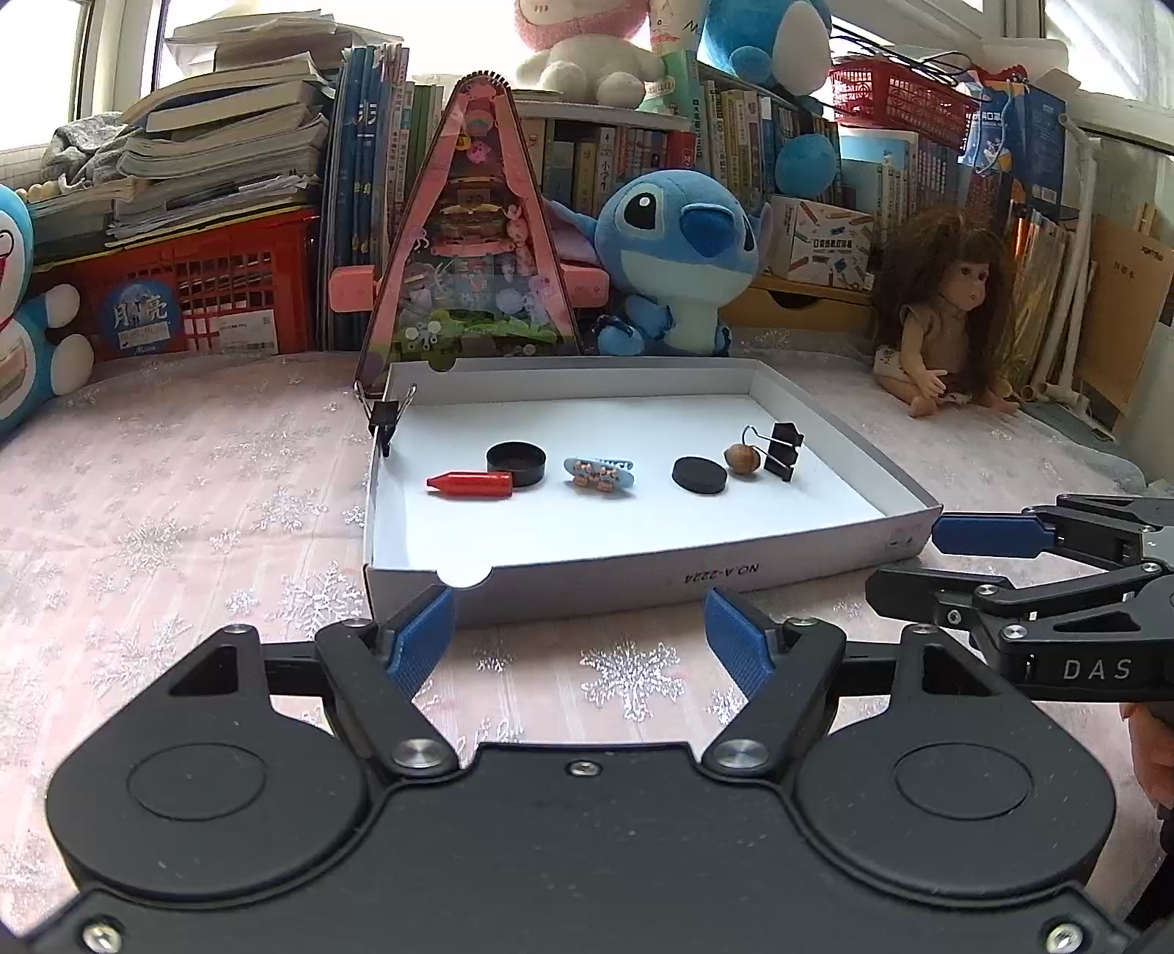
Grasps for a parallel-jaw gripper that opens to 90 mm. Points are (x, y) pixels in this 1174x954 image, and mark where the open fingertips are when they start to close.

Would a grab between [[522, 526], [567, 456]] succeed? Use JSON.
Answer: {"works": false, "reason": "slips"}

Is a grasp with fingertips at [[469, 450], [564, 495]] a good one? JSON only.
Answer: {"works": true}

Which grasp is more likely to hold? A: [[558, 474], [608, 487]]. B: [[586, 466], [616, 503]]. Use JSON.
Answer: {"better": "B", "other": "finger_hits_object"}

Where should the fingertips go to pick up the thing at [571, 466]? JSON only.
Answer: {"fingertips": [[561, 490], [638, 471]]}

